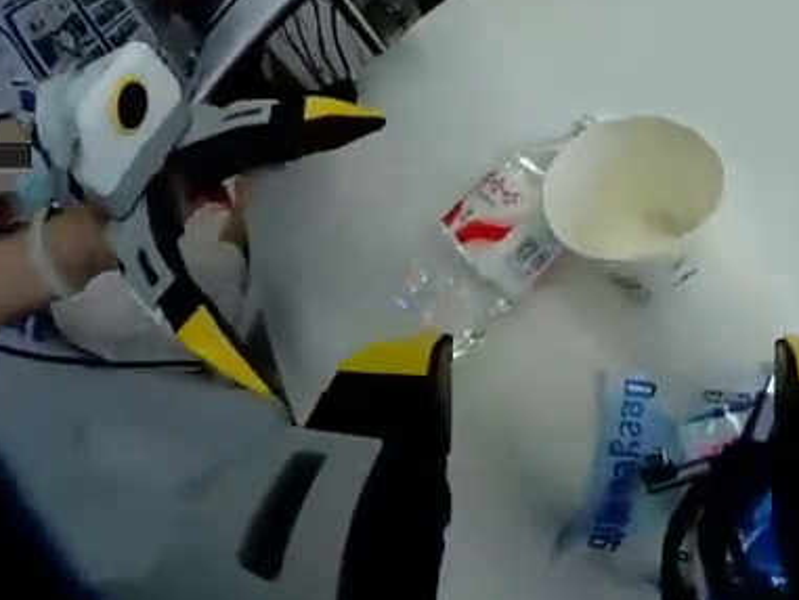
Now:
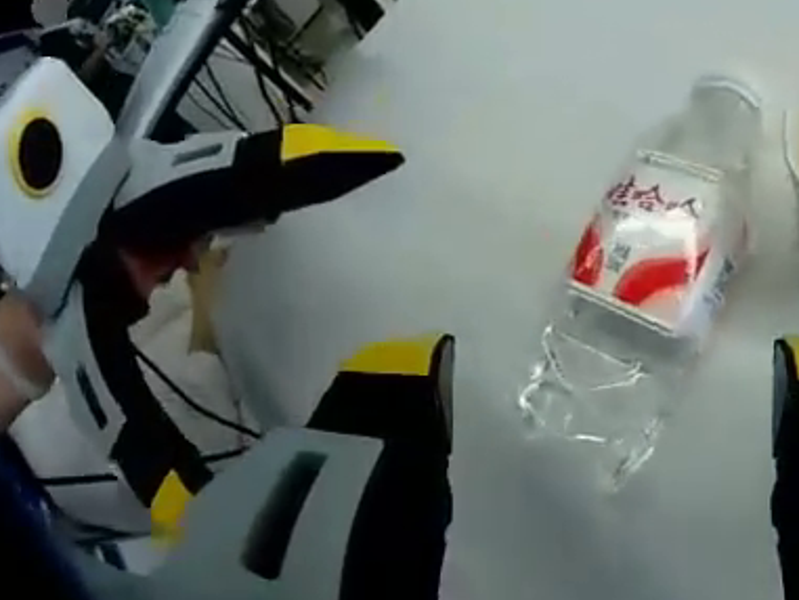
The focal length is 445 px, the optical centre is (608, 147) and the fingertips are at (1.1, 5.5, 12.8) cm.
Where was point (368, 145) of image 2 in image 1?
[365, 112]
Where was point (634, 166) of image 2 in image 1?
[503, 163]
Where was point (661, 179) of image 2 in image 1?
[511, 175]
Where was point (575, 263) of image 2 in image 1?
[448, 215]
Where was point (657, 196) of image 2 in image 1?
[501, 185]
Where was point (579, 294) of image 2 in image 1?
[444, 235]
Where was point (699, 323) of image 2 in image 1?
[506, 274]
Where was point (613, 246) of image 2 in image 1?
[466, 209]
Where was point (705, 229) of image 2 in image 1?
[517, 214]
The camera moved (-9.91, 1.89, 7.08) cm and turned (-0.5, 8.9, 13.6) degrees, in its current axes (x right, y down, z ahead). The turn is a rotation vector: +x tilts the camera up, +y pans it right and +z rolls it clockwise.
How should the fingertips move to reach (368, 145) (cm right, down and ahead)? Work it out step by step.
Same point in image 1: (365, 112)
Lens distortion: too large to triangulate
Depth by eye ≈ 14.7 cm
Right of the camera ≈ -8.9 cm
Down from the camera ≈ -0.1 cm
Offset = (right, down, depth) - fingertips = (-8.9, -0.1, 14.7) - (1.1, 5.5, 12.8) = (-10.0, -5.6, 1.9) cm
Would closing now pinch that exact spot? no
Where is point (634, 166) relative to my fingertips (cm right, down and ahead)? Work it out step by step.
Same point in image 1: (503, 163)
Lens distortion: small
Corrected for the turn = (503, 163) rotated by (0.5, -8.9, -13.6) degrees = (434, 194)
Disparity in x = 434 - 634 = -200 px
Pixels from centre = 434 - 608 = -174 px
Depth = (focal length · move right - pixels from centre · move ahead) / disparity = (445 · (-9.91) - (-174) · 7.08) / (-200) = (-4409.95 - (-1231.92)) / (-200) = -3178.03 / (-200) = 15.9 cm
Right of the camera = (x - centre x) · depth / focal length = (634 - 608) · 15.9 / 445 = 0.9 cm
Down from the camera = (y - centre y) · depth / focal length = (166 - 147) · 15.9 / 445 = 0.7 cm
Offset = (right, down, depth) - fingertips = (0.9, 0.7, 15.9) - (1.1, 5.5, 12.8) = (-0.2, -4.8, 3.1) cm
Would closing now pinch that exact spot? no
